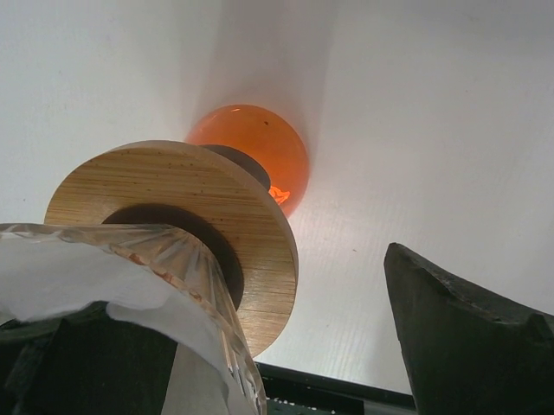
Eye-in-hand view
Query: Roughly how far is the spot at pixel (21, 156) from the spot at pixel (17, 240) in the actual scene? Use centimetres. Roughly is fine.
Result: About 27 centimetres
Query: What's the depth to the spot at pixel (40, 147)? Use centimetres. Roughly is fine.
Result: About 29 centimetres
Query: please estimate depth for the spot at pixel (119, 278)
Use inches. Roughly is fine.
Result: About 3 inches
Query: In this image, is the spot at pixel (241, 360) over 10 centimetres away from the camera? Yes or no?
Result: No
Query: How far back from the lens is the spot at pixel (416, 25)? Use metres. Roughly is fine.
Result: About 0.22 metres
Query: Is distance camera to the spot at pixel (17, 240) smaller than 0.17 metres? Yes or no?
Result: Yes
